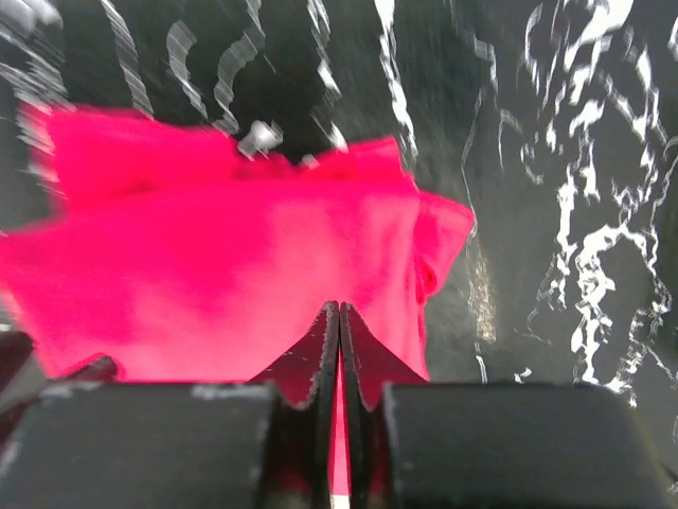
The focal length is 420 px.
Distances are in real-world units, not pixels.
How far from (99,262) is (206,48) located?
12.1cm

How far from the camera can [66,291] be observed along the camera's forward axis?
0.654ft

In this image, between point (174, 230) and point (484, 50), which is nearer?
point (174, 230)

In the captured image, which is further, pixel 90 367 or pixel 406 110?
pixel 406 110

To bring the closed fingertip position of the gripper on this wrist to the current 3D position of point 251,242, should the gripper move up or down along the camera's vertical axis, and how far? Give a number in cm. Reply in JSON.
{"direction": "up", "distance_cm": 2.7}

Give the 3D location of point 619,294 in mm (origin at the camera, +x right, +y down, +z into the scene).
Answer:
(183, 23, 272)

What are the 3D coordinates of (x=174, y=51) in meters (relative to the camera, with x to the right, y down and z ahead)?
(-0.087, -0.107, 0.213)

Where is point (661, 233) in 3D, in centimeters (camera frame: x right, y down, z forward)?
(20.5, -1.6, 26.4)

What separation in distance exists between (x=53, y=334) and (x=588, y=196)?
30.9 centimetres

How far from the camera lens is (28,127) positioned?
21.4 cm

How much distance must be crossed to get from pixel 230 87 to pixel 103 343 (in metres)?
0.147

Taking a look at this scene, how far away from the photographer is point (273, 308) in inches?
8.09

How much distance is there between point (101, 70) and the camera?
21.1cm

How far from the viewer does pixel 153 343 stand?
209 millimetres

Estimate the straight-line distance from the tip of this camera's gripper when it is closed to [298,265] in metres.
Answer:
0.056

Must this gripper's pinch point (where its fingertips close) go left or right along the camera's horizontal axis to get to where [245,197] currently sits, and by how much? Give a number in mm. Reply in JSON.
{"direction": "left", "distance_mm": 43}

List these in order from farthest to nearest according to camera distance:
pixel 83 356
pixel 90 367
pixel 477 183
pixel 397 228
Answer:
pixel 477 183, pixel 83 356, pixel 397 228, pixel 90 367

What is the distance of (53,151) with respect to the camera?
0.668ft

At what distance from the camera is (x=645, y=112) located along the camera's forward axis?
0.803 ft

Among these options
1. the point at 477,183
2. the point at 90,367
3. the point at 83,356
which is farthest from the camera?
the point at 477,183

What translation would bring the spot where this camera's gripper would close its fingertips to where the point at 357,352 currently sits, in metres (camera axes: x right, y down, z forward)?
(0.005, 0.002, -0.054)

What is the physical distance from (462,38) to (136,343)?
236mm

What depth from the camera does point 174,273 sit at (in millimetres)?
200

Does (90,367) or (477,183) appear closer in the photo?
(90,367)

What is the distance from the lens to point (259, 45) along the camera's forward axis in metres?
0.216

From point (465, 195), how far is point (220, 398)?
231 mm

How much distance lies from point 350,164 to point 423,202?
0.136 feet
